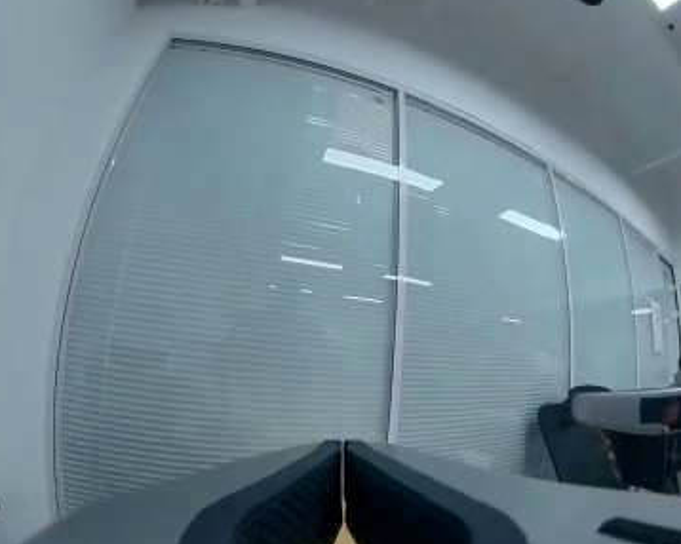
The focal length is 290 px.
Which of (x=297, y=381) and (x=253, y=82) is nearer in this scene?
(x=297, y=381)

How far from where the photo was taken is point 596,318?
1.464 m

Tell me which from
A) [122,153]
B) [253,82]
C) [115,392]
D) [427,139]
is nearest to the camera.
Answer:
[115,392]

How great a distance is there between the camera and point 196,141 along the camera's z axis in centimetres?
98.3

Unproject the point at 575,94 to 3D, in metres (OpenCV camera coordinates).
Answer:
(1.981, -1.579, 1.881)

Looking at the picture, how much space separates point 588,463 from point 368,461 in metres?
1.577

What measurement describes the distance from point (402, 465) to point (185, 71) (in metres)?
1.520

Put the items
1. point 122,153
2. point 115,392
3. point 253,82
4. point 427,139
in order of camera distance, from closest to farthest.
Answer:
point 115,392 → point 122,153 → point 253,82 → point 427,139

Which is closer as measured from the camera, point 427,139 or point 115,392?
point 115,392

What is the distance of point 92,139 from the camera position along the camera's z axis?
841 mm

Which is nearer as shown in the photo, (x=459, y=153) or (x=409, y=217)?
(x=409, y=217)

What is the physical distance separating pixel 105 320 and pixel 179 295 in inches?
10.05

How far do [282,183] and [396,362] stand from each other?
77.5cm

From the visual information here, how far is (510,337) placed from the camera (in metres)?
1.186

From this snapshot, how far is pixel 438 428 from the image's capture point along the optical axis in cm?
97.0

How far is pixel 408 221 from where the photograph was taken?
1.161 meters

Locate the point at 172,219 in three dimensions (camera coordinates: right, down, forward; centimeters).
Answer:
(-56.1, -18.5, 88.6)

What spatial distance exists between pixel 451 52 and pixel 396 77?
69.0 centimetres

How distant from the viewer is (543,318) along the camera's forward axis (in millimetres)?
1289

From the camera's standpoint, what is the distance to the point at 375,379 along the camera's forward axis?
0.952m

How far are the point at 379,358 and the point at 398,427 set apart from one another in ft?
0.867

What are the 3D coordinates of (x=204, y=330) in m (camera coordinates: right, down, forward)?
(-0.424, 0.174, 0.830)

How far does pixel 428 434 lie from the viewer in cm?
95.4
